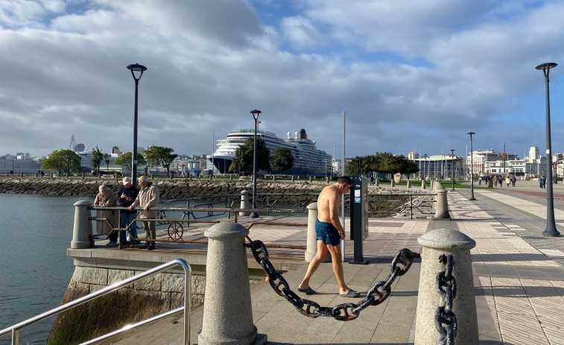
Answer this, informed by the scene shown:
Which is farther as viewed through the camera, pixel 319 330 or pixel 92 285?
pixel 92 285

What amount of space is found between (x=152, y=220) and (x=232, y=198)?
140 feet

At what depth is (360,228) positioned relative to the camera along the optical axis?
7336 millimetres

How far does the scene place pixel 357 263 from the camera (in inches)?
301

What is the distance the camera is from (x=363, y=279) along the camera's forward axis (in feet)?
21.7

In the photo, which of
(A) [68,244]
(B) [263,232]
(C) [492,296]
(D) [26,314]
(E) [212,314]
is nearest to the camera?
(E) [212,314]

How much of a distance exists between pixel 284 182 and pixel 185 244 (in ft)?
187

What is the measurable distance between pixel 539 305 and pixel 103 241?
9381mm

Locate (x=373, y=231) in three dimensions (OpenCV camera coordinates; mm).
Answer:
(2933, 1884, 13117)

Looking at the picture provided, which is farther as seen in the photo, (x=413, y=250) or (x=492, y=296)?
(x=413, y=250)

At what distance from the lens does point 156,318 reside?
4.34 metres

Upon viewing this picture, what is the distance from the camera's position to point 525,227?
13.6m

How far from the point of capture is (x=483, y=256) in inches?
343

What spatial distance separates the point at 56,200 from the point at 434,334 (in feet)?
208

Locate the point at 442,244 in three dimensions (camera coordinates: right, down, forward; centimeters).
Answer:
(118, 53, 302)

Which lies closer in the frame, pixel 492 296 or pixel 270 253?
pixel 492 296

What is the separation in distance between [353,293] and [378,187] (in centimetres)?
4438

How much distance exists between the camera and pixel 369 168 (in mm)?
74750

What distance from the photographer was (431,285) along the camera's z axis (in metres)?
3.05

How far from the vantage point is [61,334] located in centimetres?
891

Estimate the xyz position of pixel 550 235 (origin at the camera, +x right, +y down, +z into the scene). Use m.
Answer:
(7.62, 1.77, 11.62)

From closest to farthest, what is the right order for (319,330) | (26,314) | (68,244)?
(319,330) → (26,314) → (68,244)

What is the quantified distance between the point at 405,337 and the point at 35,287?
1259 centimetres
